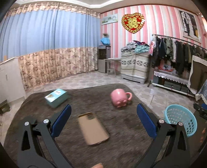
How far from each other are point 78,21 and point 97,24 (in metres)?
0.86

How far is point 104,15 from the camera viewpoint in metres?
2.51

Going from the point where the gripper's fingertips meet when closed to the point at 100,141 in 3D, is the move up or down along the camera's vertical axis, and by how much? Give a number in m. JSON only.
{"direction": "down", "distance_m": 0.149}

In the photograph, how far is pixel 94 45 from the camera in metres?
2.85

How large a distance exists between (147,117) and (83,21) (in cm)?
316.4

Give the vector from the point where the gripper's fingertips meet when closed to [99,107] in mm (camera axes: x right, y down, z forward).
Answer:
(-18, 86, 233)

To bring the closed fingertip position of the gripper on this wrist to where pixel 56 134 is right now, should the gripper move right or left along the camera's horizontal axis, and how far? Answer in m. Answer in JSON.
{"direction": "left", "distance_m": 0.047}

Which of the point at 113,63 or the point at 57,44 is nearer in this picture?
the point at 57,44

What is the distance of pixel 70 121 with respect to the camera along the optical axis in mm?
276

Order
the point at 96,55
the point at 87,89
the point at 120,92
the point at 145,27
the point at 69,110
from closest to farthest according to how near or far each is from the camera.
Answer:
1. the point at 69,110
2. the point at 120,92
3. the point at 87,89
4. the point at 145,27
5. the point at 96,55

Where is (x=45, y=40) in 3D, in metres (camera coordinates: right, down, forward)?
(-1.624, -1.155, 1.557)

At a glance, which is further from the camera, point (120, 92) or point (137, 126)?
point (120, 92)

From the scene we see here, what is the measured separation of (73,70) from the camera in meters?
2.61

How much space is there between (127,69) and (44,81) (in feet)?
7.99

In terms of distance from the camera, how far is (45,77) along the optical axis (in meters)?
1.89

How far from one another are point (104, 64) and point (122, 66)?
33.54 inches

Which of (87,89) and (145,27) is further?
(145,27)

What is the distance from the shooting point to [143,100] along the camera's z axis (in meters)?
1.29

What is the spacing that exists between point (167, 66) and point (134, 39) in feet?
4.42

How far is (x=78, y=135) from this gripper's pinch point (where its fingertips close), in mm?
189

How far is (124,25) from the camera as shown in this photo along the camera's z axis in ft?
7.15

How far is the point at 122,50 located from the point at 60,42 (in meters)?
1.86

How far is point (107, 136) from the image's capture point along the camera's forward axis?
0.22 meters

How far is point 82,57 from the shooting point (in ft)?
8.82

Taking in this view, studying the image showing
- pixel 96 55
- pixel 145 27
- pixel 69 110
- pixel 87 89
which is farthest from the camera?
pixel 96 55

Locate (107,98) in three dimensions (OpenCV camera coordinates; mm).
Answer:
(20, 89, 428)

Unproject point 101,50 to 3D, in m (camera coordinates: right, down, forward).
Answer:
(-0.063, -1.168, 2.811)
